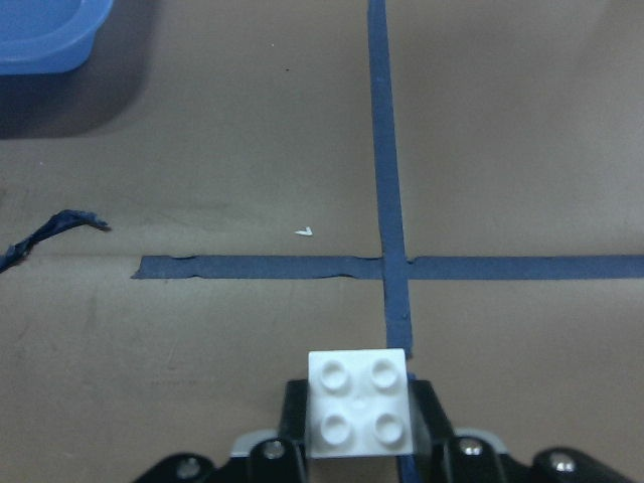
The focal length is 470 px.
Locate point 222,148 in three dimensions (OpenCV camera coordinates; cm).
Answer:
(-4.7, -4.3, 21.9)

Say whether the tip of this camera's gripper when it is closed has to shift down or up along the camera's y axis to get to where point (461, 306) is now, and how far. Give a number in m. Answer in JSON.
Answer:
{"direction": "up", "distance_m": 0.032}

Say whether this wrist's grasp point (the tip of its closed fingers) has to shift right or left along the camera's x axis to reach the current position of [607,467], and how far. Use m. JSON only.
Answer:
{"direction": "right", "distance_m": 0.052}

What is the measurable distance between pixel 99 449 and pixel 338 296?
0.103 m

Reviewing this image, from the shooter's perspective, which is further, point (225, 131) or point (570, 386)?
point (225, 131)

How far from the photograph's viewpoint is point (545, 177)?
212 millimetres

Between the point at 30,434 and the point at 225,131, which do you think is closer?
the point at 30,434

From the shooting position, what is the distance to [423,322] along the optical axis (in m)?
0.185

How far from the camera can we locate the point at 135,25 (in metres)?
0.249

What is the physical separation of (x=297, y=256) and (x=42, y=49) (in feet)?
0.454

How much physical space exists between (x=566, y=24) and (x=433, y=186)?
0.429 ft

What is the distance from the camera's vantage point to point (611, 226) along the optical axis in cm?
20.2

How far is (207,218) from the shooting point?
20.3 centimetres

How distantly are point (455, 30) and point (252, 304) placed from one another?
0.593 feet

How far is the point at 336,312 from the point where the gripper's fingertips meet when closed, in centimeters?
4.0

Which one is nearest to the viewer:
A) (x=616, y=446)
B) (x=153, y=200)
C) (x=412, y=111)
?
(x=616, y=446)

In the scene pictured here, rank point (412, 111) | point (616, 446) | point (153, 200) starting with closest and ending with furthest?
point (616, 446) < point (153, 200) < point (412, 111)

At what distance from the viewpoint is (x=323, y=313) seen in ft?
0.612

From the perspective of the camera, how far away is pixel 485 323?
18.5 cm

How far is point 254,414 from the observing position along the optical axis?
171 mm

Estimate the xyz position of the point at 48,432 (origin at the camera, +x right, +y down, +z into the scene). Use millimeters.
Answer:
(-99, 69, 168)

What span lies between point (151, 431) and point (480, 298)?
0.442ft

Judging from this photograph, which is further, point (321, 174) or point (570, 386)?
point (321, 174)

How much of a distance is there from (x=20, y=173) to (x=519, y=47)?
0.253 metres

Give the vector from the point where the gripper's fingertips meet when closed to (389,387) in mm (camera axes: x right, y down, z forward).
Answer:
(10, -10, -8)

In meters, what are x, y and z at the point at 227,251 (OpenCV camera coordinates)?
(-0.041, 0.004, 0.197)

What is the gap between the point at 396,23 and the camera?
0.252m
